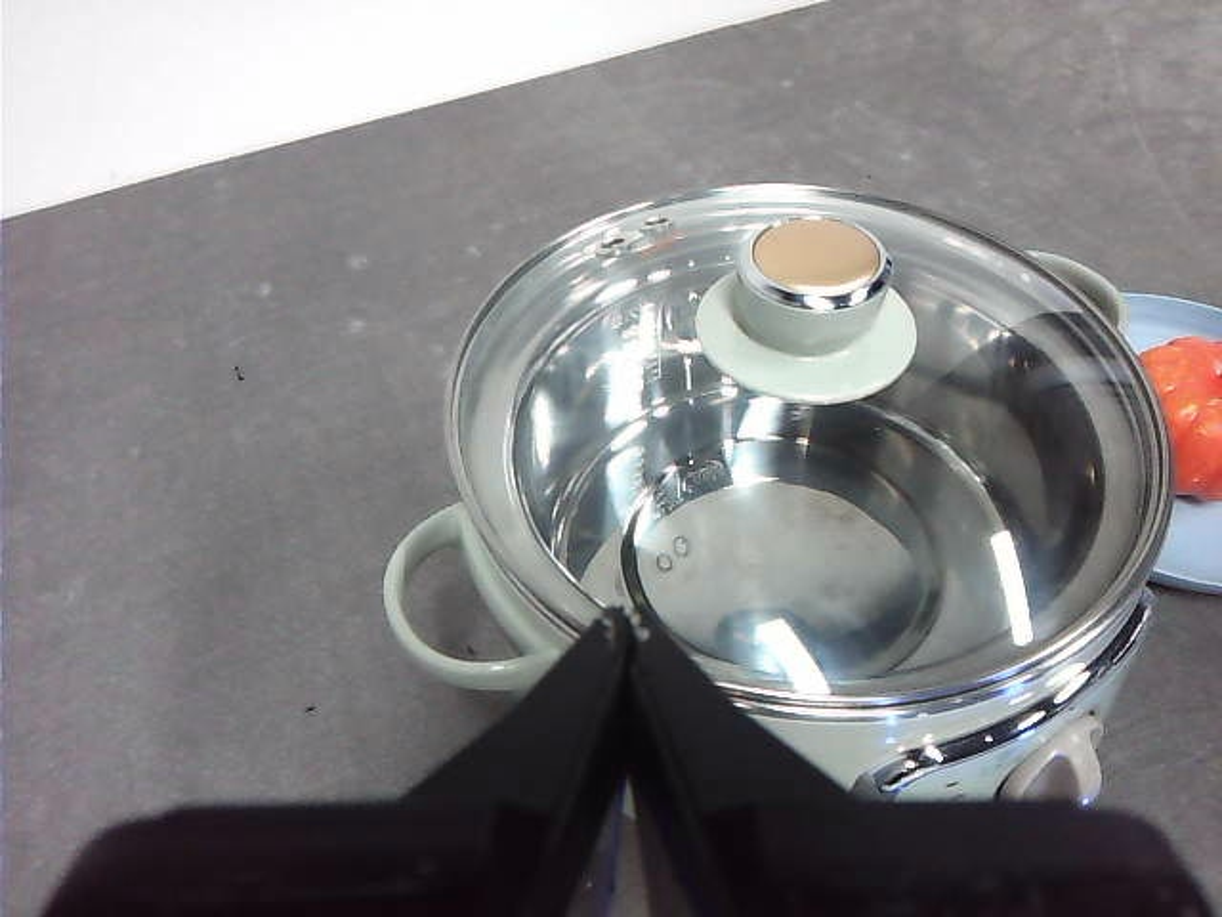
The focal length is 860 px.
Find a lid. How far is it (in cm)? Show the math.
Position in the image: (867, 373)
Edges: (450, 412), (1165, 475)
Apparent size = √((1165 − 450)² + (475 − 412)²) = 718 px
Physical size ≈ 23.2 cm
Depth = focal length × physical size / apparent size = 860 × 23.2 / 718 = 27.8 cm
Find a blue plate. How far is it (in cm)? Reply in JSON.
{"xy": [1190, 562], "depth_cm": 40.6}
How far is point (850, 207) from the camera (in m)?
0.361
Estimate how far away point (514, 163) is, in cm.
68.4
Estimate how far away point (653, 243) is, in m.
0.353
